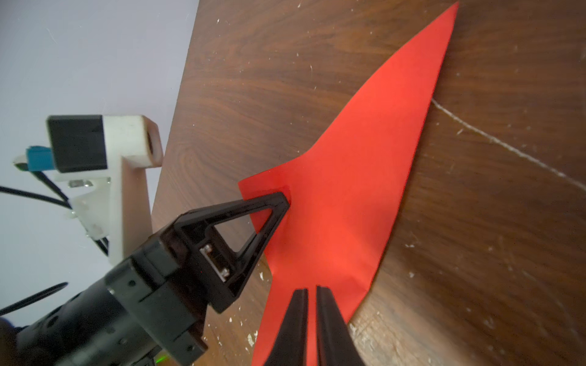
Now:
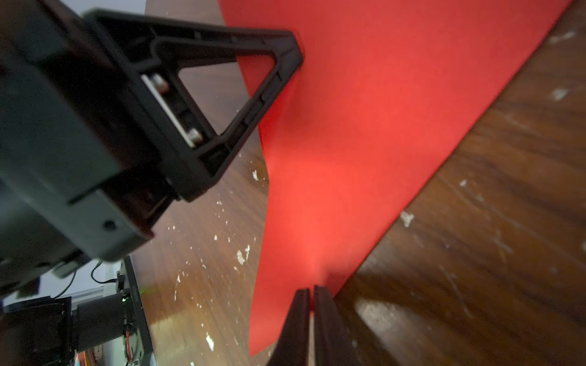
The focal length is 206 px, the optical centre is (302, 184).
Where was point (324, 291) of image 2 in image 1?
on the gripper
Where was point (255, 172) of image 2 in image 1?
[261, 273]
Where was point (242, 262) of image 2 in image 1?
[251, 344]
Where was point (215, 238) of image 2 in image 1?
[230, 320]
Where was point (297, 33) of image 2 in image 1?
[286, 188]
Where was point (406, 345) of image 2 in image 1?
out of view
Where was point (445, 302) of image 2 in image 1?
out of view
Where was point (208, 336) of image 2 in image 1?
out of view
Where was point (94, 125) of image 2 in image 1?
[182, 297]
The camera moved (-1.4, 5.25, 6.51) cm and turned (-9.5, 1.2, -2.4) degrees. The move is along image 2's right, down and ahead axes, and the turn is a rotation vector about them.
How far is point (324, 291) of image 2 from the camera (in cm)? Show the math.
In image 1: it moves with the camera, so can't triangulate
Depth by eye ≈ 8.4 cm
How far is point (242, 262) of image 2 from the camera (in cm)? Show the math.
In image 1: (251, 344)
Lens distortion: small, but non-square pixels can throw off triangulation
Depth by eye ≈ 14.8 cm
